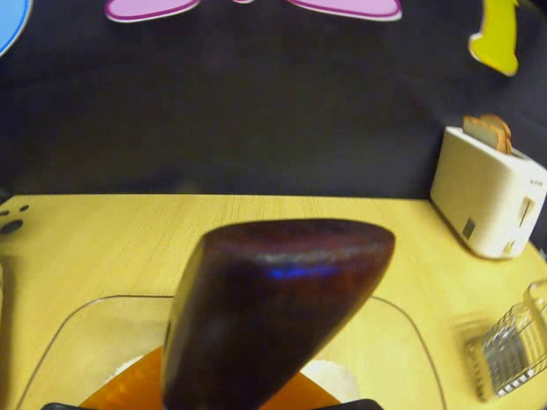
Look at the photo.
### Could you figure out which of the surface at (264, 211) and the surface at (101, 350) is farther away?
surface at (264, 211)

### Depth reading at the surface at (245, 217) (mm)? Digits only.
450

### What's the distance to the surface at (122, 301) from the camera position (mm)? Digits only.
275

